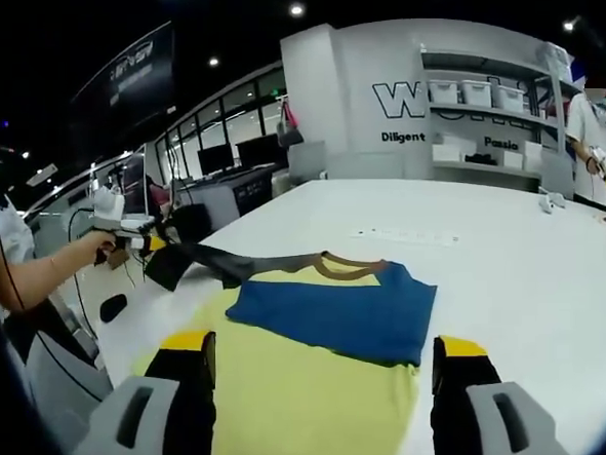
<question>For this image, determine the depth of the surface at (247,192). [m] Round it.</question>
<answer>That's 2.29 meters.</answer>
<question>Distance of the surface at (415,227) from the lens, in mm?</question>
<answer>Approximately 482 millimeters.</answer>
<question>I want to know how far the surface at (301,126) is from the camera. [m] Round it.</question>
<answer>Estimated at 2.49 meters.</answer>
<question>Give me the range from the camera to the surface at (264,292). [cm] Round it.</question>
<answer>Its depth is about 35 centimeters.</answer>
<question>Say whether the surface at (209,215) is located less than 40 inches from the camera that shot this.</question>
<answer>no</answer>
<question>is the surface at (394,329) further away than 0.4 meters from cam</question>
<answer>no</answer>
